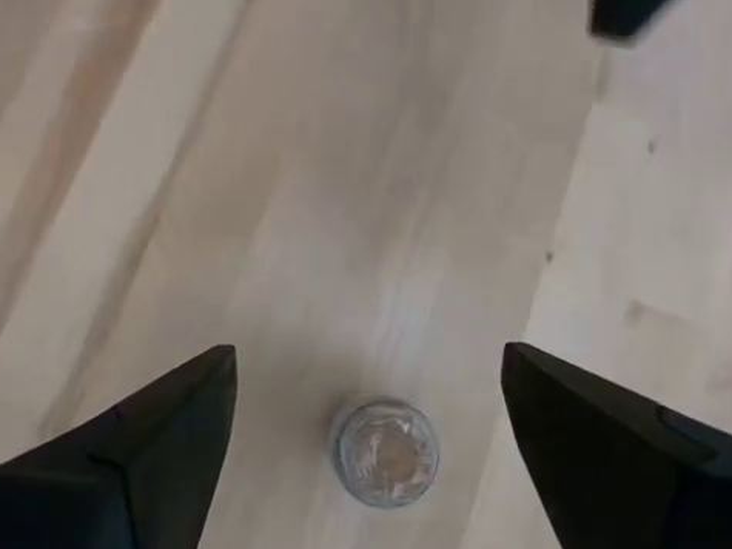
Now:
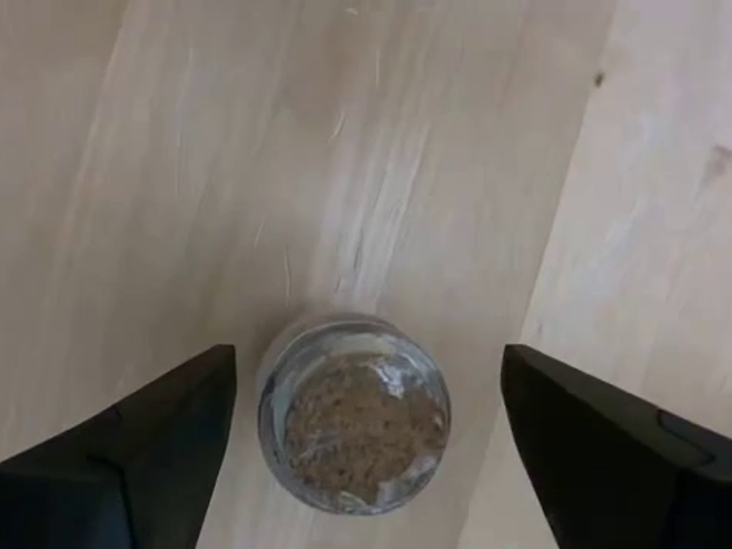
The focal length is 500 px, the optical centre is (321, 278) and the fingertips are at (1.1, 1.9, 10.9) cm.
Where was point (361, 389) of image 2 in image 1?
[389, 434]
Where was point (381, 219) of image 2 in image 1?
[407, 339]
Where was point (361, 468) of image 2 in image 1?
[386, 477]
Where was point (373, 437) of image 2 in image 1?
[394, 460]
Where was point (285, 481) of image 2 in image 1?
[346, 484]
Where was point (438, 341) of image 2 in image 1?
[442, 419]
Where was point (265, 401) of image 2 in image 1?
[336, 441]
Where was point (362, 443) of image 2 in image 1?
[388, 463]
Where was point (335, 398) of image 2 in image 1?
[374, 438]
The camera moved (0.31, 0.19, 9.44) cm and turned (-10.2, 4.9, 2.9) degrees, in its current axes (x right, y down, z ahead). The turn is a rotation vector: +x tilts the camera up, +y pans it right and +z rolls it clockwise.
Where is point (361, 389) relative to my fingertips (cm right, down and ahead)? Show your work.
In image 1: (389, 434)
Lens distortion: small
Without the rotation = (389, 434) rotated by (10.2, -4.9, -2.9) degrees = (349, 337)
Parallax in y = 337 - 389 = -52 px
Pixels from centre = 337 - 278 = 59 px
Depth = (focal length · move down - pixels from centre · move ahead) / parallax = (500 · 0.19 - 59 · 9.44) / (-52) = (95 - 556.96) / (-52) = -461.96 / (-52) = 8.9 cm
Right of the camera = (x - centre x) · depth / focal length = (361 - 321) · 8.9 / 500 = 0.7 cm
Down from the camera = (y - centre y) · depth / focal length = (389 - 278) · 8.9 / 500 = 2.0 cm
Offset = (right, down, depth) - fingertips = (0.7, 2.0, 8.9) - (1.1, 1.9, 10.9) = (-0.4, 0.1, -2.0) cm
Would the fingertips close on that exact spot? yes
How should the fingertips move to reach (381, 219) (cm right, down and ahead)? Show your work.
In image 1: (407, 339)
Lens distortion: small
Without the rotation = (407, 339) rotated by (10.2, -4.9, -2.9) degrees = (364, 246)
Parallax in y = 246 - 219 = 27 px
Pixels from centre = 246 - 278 = -32 px
Depth = (focal length · move down - pixels from centre · move ahead) / parallax = (500 · 0.19 - (-32) · 9.44) / 27 = (95 - (-302.08)) / 27 = 397.08 / 27 = 14.7 cm
Right of the camera = (x - centre x) · depth / focal length = (381 - 321) · 14.7 / 500 = 1.8 cm
Down from the camera = (y - centre y) · depth / focal length = (219 - 278) · 14.7 / 500 = -1.7 cm
Offset = (right, down, depth) - fingertips = (1.8, -1.7, 14.7) - (1.1, 1.9, 10.9) = (0.7, -3.6, 3.8) cm
Would the fingertips close on that exact spot? no
